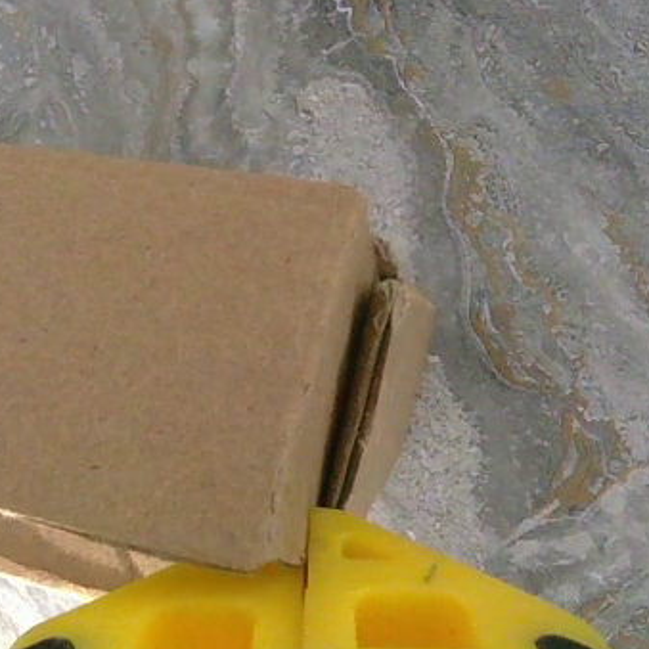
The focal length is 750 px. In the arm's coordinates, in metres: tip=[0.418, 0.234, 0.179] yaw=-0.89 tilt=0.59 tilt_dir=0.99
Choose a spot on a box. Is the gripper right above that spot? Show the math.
Box: pixel (83, 368)
Going straight down, the gripper lands at: (396, 433)
Gap right in the picture ≈ -0.021 m
Gap up in the picture ≈ 0.023 m
Picture right, in the arm's axes = (cos(yaw), sin(yaw)) = (cos(-0.89), sin(-0.89)) = (0.629, -0.777)
Picture up, in the arm's axes = (-sin(yaw), cos(yaw)) = (0.777, 0.629)
Move = gap right * picture right + gap up * picture up = -0.021 * (0.629, -0.777) + 0.023 * (0.777, 0.629) = (0.005, 0.031) m
New position = tip + move = (0.418, 0.234) + (0.005, 0.031) = (0.423, 0.265) m
Length of the move = sqrt(0.005^2 + 0.031^2) = 0.031 m
Lined up (within 0.02 m)? 0.031 >= 0.02, so no
